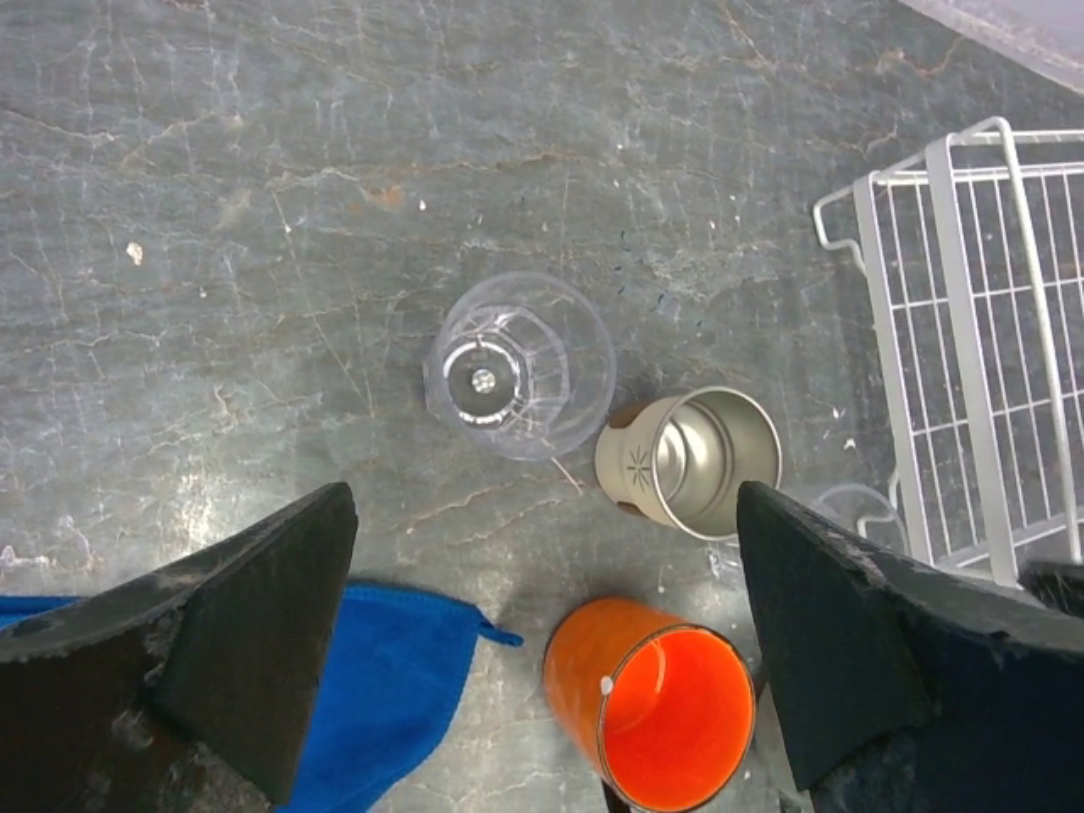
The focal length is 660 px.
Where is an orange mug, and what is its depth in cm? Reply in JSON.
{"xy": [649, 690], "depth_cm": 38.9}
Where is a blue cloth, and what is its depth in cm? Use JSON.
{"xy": [400, 652], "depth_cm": 34.6}
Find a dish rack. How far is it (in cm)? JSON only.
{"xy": [988, 441], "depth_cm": 36.6}
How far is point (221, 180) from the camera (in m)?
0.331
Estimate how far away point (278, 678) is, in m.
0.106
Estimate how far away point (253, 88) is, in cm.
33.9
